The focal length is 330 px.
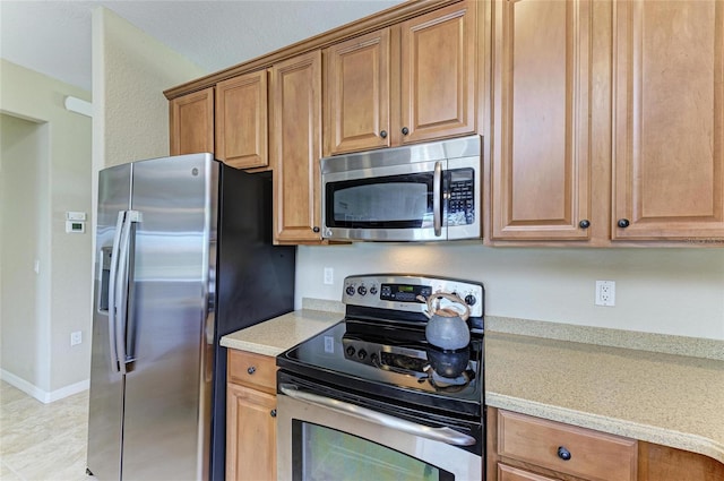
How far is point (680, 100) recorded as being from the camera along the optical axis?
3.33 feet

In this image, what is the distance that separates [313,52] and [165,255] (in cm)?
122

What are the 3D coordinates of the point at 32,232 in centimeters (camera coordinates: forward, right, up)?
(290, -292, 7)

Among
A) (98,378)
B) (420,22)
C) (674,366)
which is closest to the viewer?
(674,366)

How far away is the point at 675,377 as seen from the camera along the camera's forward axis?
107 centimetres

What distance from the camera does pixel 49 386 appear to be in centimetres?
273

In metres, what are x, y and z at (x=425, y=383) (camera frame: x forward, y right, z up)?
(1.09, 0.21, -0.47)

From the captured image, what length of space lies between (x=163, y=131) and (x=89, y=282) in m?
1.80

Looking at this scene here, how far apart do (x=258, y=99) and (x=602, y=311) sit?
198 cm

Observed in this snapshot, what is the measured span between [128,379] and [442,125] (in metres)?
1.91

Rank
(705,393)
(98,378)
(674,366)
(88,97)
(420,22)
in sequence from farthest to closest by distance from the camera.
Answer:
(88,97) → (98,378) → (420,22) → (674,366) → (705,393)

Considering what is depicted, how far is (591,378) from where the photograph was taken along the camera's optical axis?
3.52 feet

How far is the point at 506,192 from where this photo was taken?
1.26 m

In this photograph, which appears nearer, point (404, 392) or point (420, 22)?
point (404, 392)

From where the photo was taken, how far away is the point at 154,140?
6.98 ft

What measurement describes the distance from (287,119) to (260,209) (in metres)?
0.50

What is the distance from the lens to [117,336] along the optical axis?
1556 mm

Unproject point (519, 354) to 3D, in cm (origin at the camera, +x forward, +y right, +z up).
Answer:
(129, 62, -45)

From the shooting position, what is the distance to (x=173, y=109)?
2.17m

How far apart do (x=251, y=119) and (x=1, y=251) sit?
3328mm

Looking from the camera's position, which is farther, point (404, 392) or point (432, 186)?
point (432, 186)

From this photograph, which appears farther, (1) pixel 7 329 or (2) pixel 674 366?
(1) pixel 7 329

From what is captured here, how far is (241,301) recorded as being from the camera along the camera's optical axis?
5.41 feet
